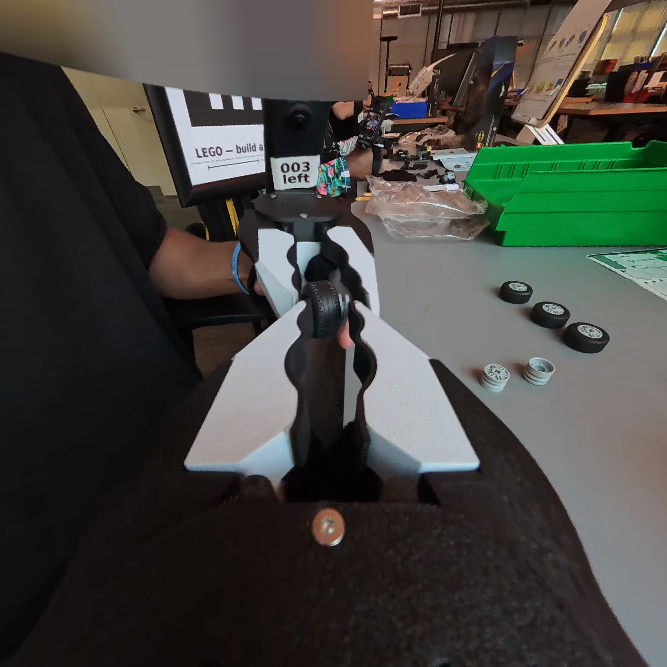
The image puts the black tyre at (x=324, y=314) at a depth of 13.9 cm.
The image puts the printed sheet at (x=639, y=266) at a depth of 35.6 cm.
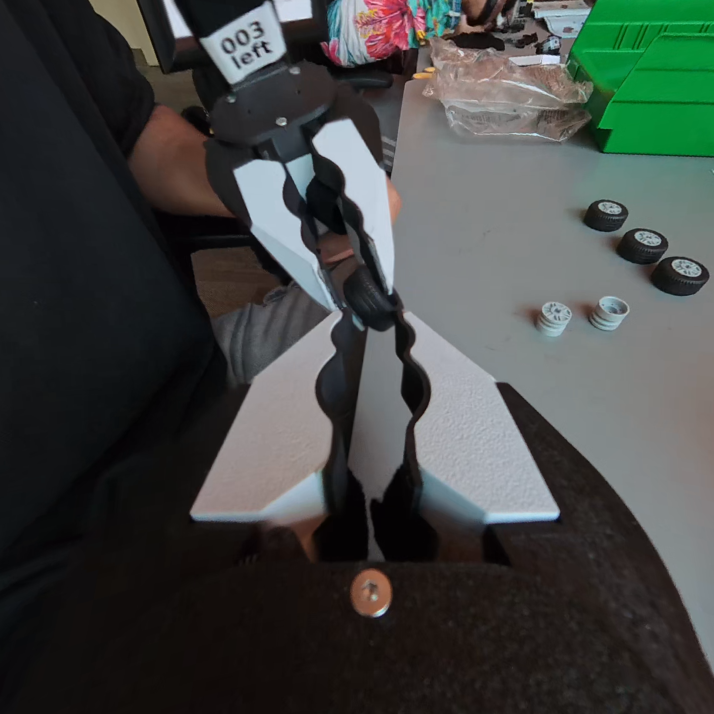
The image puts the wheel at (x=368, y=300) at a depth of 14.6 cm.
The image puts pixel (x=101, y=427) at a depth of 23.4 cm.
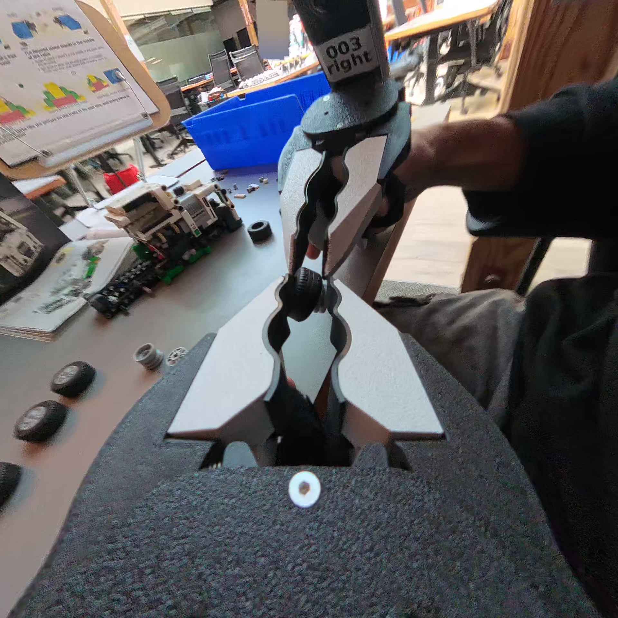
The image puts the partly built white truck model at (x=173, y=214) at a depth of 30.1 cm.
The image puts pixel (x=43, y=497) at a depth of 17.3 cm.
